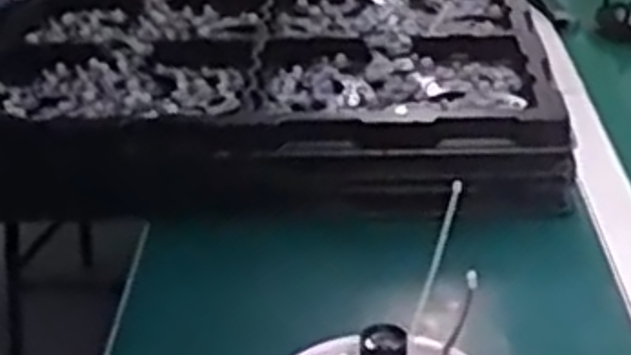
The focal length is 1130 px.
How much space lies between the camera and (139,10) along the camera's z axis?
112.2cm

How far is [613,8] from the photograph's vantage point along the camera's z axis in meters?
1.238

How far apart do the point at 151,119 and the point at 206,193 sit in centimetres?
8.9

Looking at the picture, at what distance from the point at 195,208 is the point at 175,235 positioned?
0.99 inches

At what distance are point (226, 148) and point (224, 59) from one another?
148 mm

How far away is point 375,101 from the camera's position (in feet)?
3.019

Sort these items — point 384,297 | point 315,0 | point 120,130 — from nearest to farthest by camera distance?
1. point 384,297
2. point 120,130
3. point 315,0

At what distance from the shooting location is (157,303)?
2.542ft

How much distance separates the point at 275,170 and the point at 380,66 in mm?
191

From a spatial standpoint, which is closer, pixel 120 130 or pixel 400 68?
pixel 120 130

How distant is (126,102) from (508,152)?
31.3 cm

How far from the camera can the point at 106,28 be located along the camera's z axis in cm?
111.3

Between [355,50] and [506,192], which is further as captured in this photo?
[355,50]

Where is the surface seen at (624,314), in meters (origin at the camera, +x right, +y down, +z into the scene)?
(0.208, 0.092, 0.748)

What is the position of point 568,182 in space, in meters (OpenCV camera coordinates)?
(0.193, 0.004, 0.852)

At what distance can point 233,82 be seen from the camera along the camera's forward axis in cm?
94.4

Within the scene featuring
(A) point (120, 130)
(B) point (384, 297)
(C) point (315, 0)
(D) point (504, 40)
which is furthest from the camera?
(C) point (315, 0)

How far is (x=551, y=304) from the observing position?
0.759 m

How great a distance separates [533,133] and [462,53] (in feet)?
0.521

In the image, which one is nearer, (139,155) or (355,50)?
(139,155)

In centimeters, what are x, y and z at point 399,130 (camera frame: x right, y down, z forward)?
(6.4, -3.6, 86.8)

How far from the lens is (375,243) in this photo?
821mm

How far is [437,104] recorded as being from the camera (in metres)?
0.909
